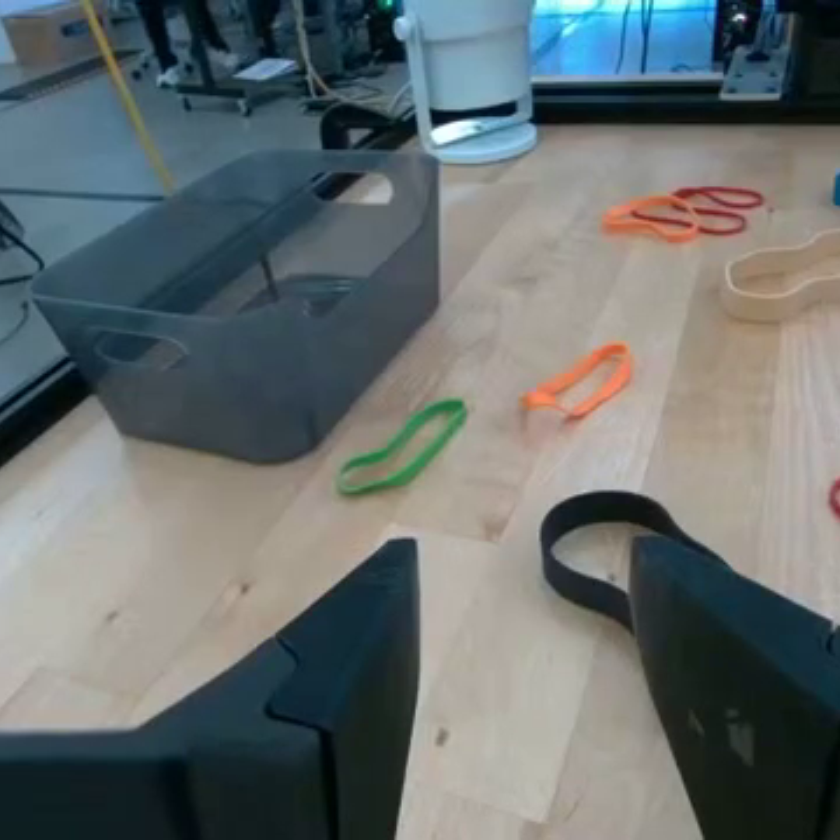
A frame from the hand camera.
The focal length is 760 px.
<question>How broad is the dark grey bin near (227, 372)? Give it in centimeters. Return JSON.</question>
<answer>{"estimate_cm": 19.7}</answer>
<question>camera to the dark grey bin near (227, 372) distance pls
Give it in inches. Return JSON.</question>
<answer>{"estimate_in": 12.5}</answer>
